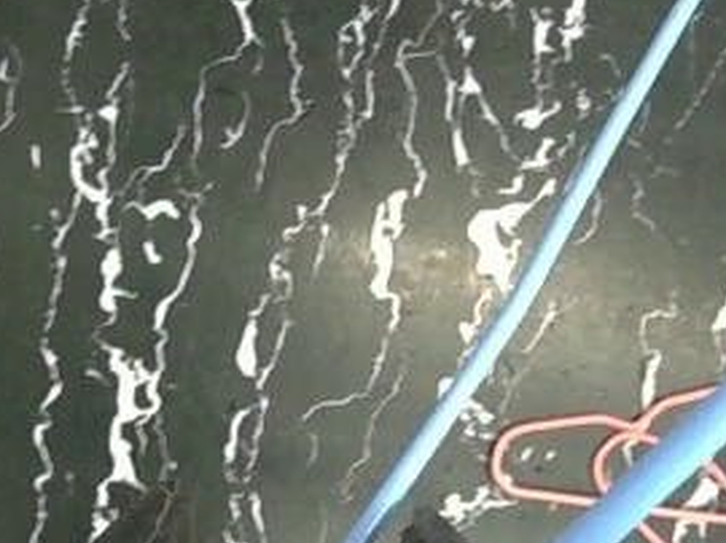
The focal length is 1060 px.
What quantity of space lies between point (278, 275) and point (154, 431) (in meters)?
0.095

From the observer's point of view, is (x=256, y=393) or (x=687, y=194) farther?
(x=687, y=194)

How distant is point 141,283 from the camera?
0.496 meters

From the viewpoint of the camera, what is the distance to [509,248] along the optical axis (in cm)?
52.1

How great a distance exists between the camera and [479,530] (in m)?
0.513

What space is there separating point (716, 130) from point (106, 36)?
299mm

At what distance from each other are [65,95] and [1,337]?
0.117 m

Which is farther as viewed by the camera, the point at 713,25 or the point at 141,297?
the point at 713,25

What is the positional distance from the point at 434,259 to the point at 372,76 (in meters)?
0.092

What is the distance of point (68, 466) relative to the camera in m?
0.487

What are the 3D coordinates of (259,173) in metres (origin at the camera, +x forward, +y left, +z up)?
(0.505, 0.050, 0.046)

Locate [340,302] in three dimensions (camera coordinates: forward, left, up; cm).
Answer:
(50.8, 1.1, -1.6)

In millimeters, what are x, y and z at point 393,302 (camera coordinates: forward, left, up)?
(512, -14, -16)

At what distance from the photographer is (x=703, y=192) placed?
536 mm

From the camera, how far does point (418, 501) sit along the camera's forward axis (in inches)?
20.06

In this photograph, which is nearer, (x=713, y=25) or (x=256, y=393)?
(x=256, y=393)

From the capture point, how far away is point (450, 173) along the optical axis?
51.8 cm

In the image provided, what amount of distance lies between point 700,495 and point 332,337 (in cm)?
20.3

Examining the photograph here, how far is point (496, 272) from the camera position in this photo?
0.520 m

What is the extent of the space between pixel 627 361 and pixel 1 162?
1.037ft

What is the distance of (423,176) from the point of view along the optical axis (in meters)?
0.517
